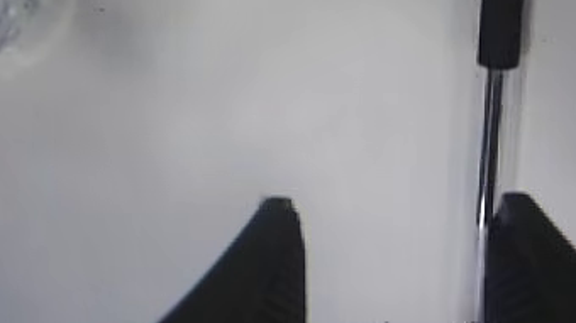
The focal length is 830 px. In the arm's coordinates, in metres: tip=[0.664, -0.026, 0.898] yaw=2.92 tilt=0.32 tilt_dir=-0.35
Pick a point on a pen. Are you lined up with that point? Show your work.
Pen: pixel (498, 34)
Going straight down, the gripper lands at: (493, 20)
Offset right in the image ≈ 0.002 m
Offset up in the image ≈ -0.003 m
Image right, in the arm's axes = (cos(yaw), sin(yaw)) = (cos(2.92), sin(2.92)) = (-0.976, 0.220)
Image up, in the arm's axes = (-sin(yaw), cos(yaw)) = (-0.220, -0.976)
Move = offset right × image right + offset up × image up = 0.002 × (-0.976, 0.220) + (-0.003) × (-0.220, -0.976) = (-0.001, 0.003) m
Target = tip + move = (0.664, -0.026) + (-0.001, 0.003) = (0.663, -0.023) m
Distance to move = √((-0.001)² + 0.003²) = 0.003 m
Lined up (within 0.02 m)? 0.003 < 0.02, so yes
